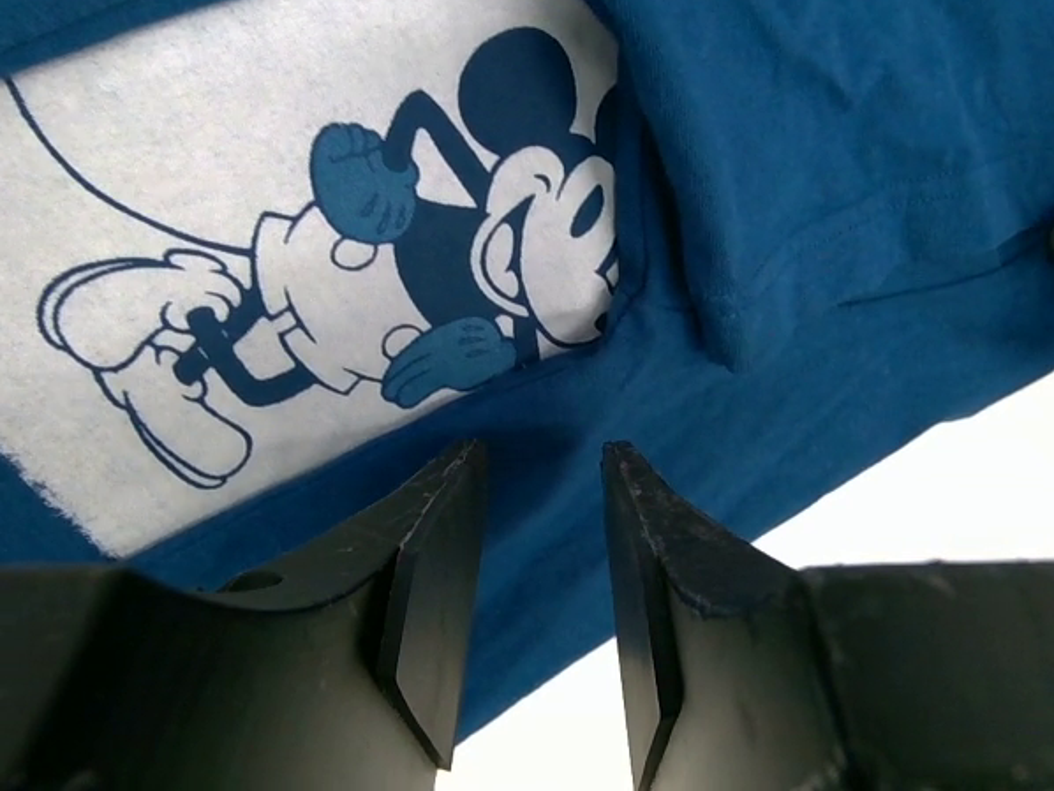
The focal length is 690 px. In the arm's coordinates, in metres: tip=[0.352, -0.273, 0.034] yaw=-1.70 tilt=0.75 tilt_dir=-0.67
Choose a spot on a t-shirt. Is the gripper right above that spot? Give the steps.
T-shirt: pixel (355, 208)
Where the gripper would land: (516, 432)
Error right in the picture: about -0.032 m
Error up in the picture: about 0.052 m
Picture right, in the arm's axes = (cos(yaw), sin(yaw)) = (cos(-1.70), sin(-1.70)) = (-0.129, -0.992)
Picture up, in the arm's axes = (-sin(yaw), cos(yaw)) = (0.992, -0.129)
Move = error right * picture right + error up * picture up = -0.032 * (-0.129, -0.992) + 0.052 * (0.992, -0.129) = (0.056, 0.025) m
Target = tip + move = (0.352, -0.273) + (0.056, 0.025) = (0.408, -0.248) m
Length of the move = sqrt(0.056^2 + 0.025^2) = 0.061 m
Lined up (within 0.02 m)? 0.061 >= 0.02, so no
